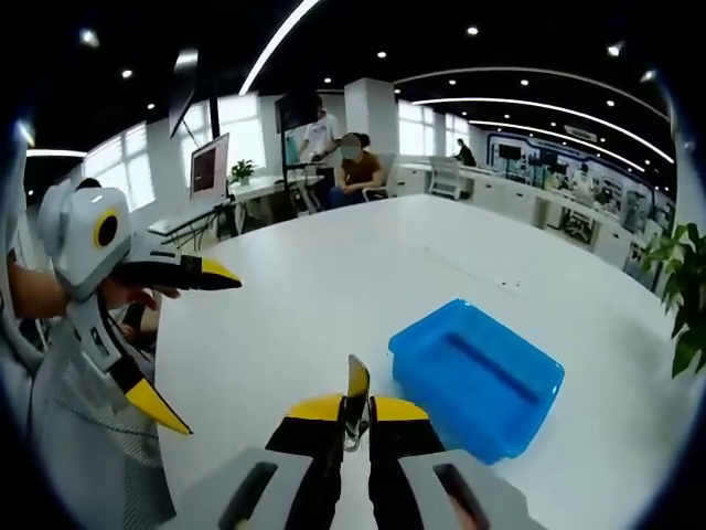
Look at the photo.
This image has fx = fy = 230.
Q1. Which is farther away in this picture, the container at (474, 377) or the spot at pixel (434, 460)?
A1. The farther one is the container at (474, 377).

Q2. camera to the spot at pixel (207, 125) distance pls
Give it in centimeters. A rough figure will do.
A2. I'd say 280 cm.

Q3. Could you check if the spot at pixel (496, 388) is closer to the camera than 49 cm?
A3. yes

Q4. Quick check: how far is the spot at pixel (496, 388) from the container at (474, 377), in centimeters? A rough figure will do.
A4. Roughly 3 cm in a straight line.

